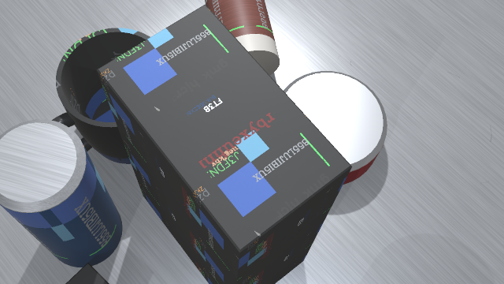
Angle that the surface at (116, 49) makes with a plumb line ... 1°
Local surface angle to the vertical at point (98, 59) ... 2°
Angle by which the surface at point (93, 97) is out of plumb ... 8°
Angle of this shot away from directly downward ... 24°
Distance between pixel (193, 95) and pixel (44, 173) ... 9.4 cm
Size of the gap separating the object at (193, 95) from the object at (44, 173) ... 2.1 cm
